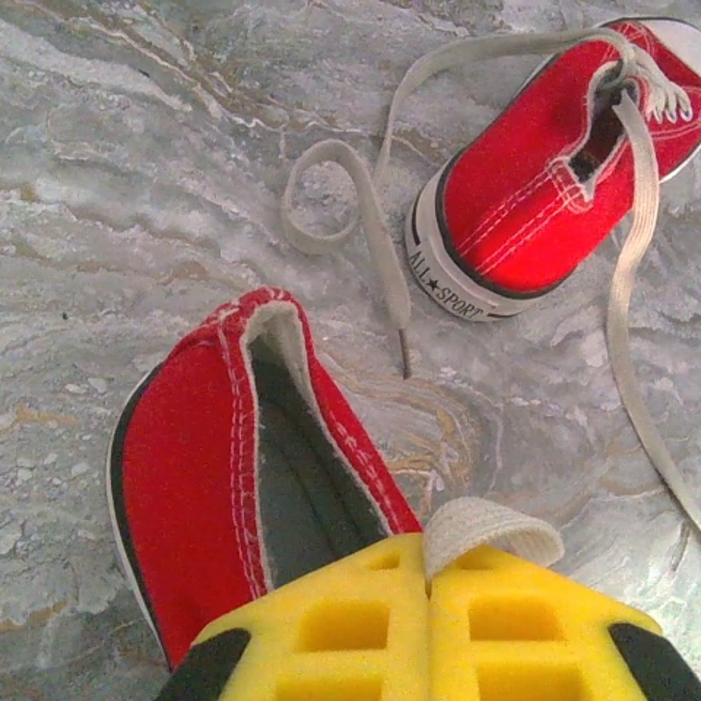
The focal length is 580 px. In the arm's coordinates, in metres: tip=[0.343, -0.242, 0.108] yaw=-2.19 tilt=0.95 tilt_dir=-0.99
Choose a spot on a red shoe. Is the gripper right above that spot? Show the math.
Red shoe: pixel (250, 481)
Going straight down, the gripper lands at: (281, 582)
Gap right in the image ~ -0.024 m
Gap up in the image ~ 0.017 m
Image right, in the arm's axes = (cos(yaw), sin(yaw)) = (cos(-2.19), sin(-2.19)) = (-0.580, -0.814)
Image up, in the arm's axes = (-sin(yaw), cos(yaw)) = (0.814, -0.580)
Move = gap right * image right + gap up * image up = -0.024 * (-0.580, -0.814) + 0.017 * (0.814, -0.580) = (0.028, 0.010) m
New position = tip + move = (0.343, -0.242) + (0.028, 0.010) = (0.371, -0.232) m
Distance to move = sqrt(0.028**2 + 0.010**2) = 0.030 m
Lined up (within 0.02 m)? 0.030 >= 0.02, so no
